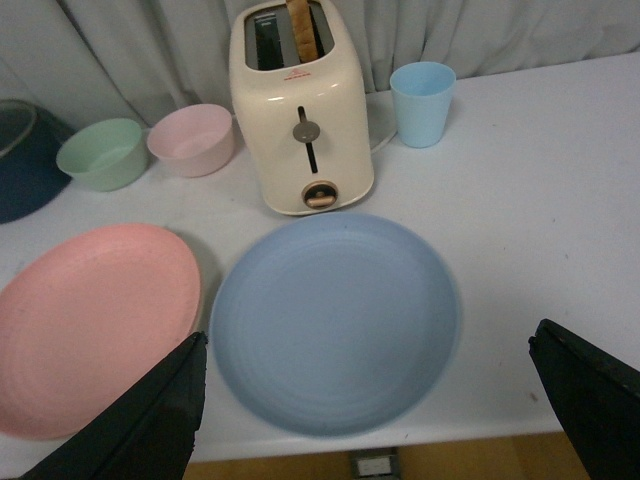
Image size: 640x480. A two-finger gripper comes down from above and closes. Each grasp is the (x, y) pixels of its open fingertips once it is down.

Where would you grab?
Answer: [[383, 98], [459, 99]]

